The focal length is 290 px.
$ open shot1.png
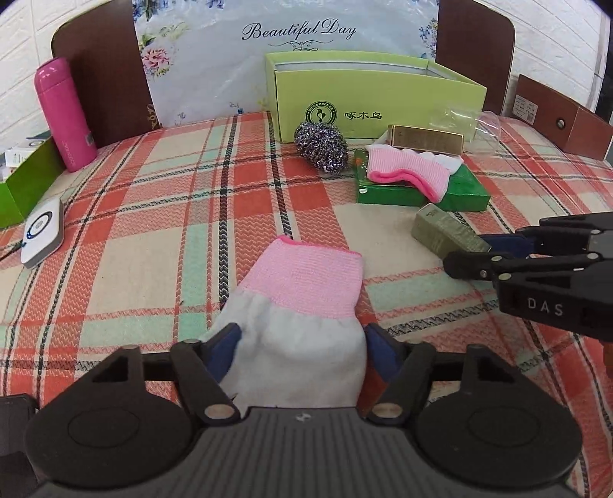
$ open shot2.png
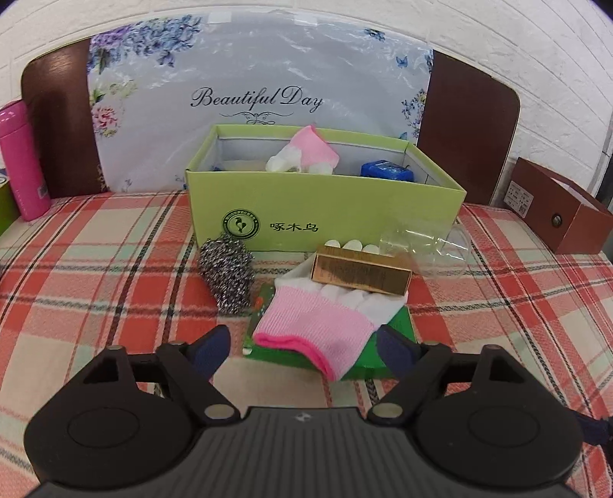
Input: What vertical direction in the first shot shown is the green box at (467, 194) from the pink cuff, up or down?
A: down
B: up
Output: B
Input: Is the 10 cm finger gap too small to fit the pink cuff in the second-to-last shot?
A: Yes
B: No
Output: B
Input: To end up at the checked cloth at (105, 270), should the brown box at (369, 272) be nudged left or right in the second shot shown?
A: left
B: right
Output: A
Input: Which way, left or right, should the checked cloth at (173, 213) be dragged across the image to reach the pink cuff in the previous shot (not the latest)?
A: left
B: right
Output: B
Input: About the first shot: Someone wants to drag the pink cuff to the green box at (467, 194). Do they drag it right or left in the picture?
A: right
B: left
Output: A
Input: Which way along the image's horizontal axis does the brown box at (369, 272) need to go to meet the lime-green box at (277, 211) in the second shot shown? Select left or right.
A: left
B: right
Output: A
